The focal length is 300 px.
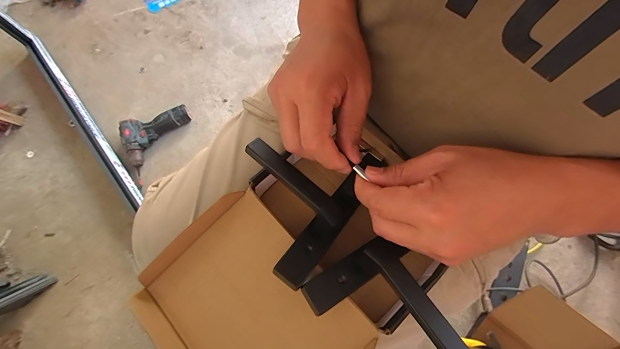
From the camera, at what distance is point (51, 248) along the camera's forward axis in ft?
2.782

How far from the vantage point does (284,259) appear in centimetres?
27.8

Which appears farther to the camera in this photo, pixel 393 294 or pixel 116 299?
pixel 116 299

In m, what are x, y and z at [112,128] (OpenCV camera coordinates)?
(-0.610, -0.143, 0.930)

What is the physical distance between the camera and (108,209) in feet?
2.873

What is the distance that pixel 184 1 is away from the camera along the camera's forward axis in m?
1.084

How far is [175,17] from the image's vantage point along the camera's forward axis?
1072 mm

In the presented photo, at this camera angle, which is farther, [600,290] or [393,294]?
[600,290]

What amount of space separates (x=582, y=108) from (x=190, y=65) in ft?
3.426

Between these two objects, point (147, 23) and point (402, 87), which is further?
point (147, 23)

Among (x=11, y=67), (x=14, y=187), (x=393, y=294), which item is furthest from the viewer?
(x=11, y=67)

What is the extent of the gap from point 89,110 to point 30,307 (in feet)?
1.890

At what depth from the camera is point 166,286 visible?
28.3 cm

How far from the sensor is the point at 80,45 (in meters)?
1.053

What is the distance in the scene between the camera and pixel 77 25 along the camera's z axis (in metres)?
1.092

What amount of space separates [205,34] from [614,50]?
1.094m

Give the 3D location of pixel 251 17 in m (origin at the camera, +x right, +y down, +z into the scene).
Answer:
(-0.204, -0.551, 1.055)

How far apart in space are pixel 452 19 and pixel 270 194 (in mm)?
240

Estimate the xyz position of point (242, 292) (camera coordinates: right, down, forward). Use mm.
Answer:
(-64, 113, 288)

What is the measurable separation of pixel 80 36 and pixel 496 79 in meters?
1.340

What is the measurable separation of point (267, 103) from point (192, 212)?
0.518 feet

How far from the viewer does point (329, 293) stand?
0.884 feet

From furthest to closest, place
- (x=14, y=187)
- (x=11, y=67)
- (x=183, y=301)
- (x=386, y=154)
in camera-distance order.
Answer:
1. (x=11, y=67)
2. (x=14, y=187)
3. (x=386, y=154)
4. (x=183, y=301)
